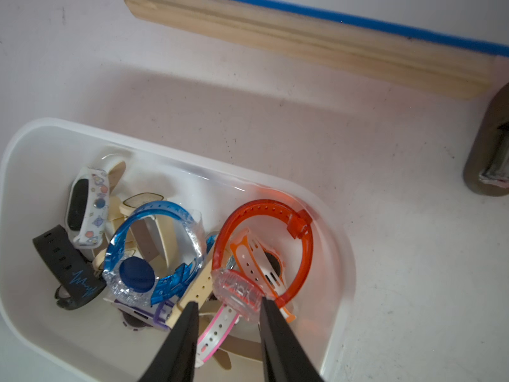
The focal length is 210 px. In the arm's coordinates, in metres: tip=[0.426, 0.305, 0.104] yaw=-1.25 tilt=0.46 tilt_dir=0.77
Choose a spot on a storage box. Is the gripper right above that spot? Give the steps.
Storage box: at (32, 172)
Spot straight below the gripper: (249, 269)
Offset right in the image ≈ -0.187 m
Offset up in the image ≈ 0.058 m
Image right, in the arm's axes = (cos(yaw), sin(yaw)) = (cos(-1.25), sin(-1.25)) = (0.315, -0.949)
Image up, in the arm's axes = (-sin(yaw), cos(yaw)) = (0.949, 0.315)
Move = offset right × image right + offset up × image up = -0.187 × (0.315, -0.949) + 0.058 × (0.949, 0.315) = (-0.004, 0.196) m
Target = tip + move = (0.426, 0.305) + (-0.004, 0.196) = (0.422, 0.501) m
Length of the move = √((-0.004)² + 0.196²) = 0.196 m
Lined up (within 0.02 m)? 0.196 ≥ 0.02, so no
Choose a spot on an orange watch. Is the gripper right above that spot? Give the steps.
Orange watch: at (234, 289)
Spot straight below the gripper: (249, 269)
Offset right in the image ≈ -0.009 m
Offset up in the image ≈ -0.010 m
Image right, in the arm's axes = (cos(yaw), sin(yaw)) = (cos(-1.25), sin(-1.25)) = (0.315, -0.949)
Image up, in the arm's axes = (-sin(yaw), cos(yaw)) = (0.949, 0.315)
Move = offset right × image right + offset up × image up = -0.009 × (0.315, -0.949) + (-0.010) × (0.949, 0.315) = (-0.012, 0.005) m
Target = tip + move = (0.426, 0.305) + (-0.012, 0.005) = (0.414, 0.310) m
Length of the move = √((-0.012)² + 0.005²) = 0.013 m
Lined up (within 0.02 m)? 0.013 < 0.02, so yes
